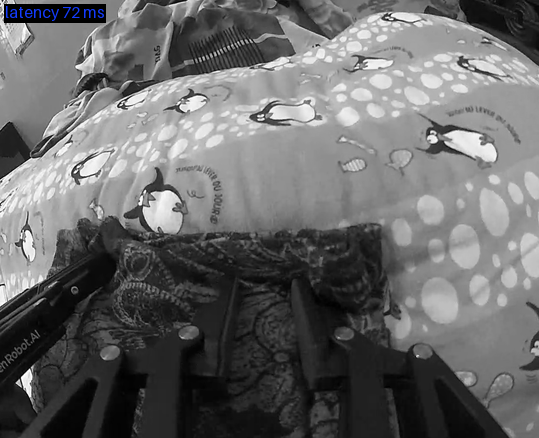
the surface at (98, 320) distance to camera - 12.2 cm
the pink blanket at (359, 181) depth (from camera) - 12.2 cm
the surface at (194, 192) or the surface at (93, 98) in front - The surface at (194, 192)
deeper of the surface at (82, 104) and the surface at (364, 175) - The surface at (82, 104)
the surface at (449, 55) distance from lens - 16.0 cm
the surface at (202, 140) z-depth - 18.2 cm
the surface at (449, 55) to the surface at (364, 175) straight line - 17.8 cm
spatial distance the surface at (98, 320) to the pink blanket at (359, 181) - 16.6 cm
